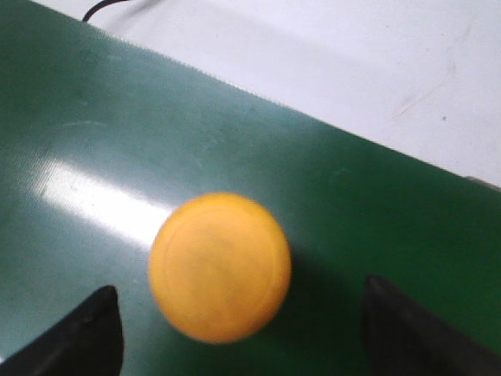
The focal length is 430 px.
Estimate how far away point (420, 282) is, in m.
0.182
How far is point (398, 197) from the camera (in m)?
0.188
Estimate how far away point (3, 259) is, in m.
0.186
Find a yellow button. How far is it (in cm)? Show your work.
Location: (221, 263)
Endpoints: (187, 202), (253, 333)
Apparent span = √((253 - 187)² + (333 - 202)²) = 147 px
Actual span ≈ 4.0 cm
Distance from the camera = focal length · actual span / apparent span = 430 · 4.0 / 147 = 11.7 cm
